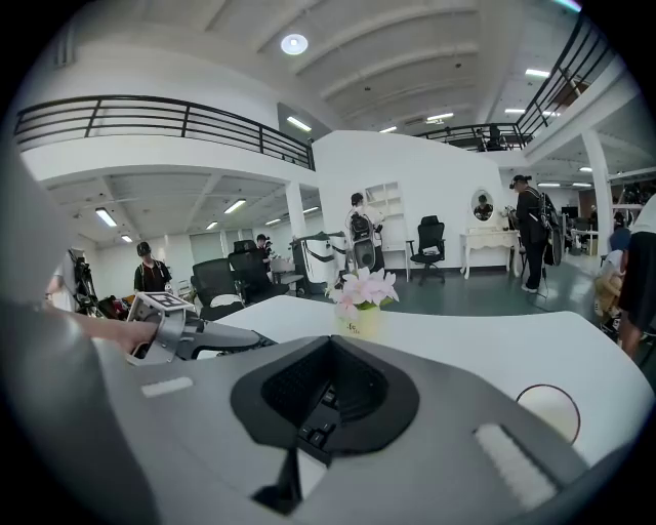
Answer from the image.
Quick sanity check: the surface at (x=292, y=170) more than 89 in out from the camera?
yes
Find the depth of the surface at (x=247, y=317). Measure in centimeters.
54.3 cm
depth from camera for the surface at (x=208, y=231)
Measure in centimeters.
478.5 cm
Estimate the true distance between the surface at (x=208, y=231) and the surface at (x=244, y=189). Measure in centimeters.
301.9 cm
